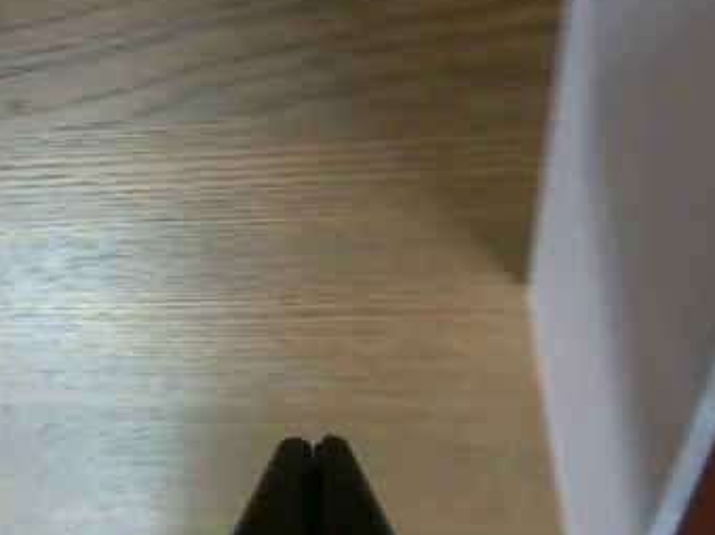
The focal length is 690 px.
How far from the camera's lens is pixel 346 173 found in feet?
0.53

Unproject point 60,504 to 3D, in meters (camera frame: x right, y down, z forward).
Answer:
(-0.118, 0.094, 0.269)

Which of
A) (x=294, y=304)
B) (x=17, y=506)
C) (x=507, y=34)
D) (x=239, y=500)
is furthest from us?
(x=17, y=506)

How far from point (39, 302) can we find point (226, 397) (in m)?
0.06

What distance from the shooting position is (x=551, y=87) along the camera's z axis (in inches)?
5.61

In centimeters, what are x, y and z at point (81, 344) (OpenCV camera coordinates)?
(-8.5, 2.4, 20.8)

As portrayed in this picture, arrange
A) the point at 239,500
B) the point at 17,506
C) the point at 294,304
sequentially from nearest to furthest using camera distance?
1. the point at 294,304
2. the point at 239,500
3. the point at 17,506

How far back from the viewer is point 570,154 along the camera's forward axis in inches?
5.56

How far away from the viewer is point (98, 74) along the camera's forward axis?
0.15 m

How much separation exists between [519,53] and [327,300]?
0.08m

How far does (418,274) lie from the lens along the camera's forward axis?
0.18 m

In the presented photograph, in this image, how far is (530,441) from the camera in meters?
0.21

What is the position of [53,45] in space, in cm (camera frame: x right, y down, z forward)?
(-6.8, -5.0, 14.7)

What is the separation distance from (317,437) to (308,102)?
0.12 m

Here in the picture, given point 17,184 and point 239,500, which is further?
point 239,500

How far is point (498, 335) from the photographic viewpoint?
0.19m

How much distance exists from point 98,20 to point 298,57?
4.4cm

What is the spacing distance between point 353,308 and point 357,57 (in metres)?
0.07

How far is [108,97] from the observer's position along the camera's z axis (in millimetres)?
154

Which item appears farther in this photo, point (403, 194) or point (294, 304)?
point (294, 304)

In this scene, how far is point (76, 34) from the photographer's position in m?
0.14

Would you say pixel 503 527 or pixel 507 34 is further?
pixel 503 527

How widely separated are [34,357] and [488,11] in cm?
17.1
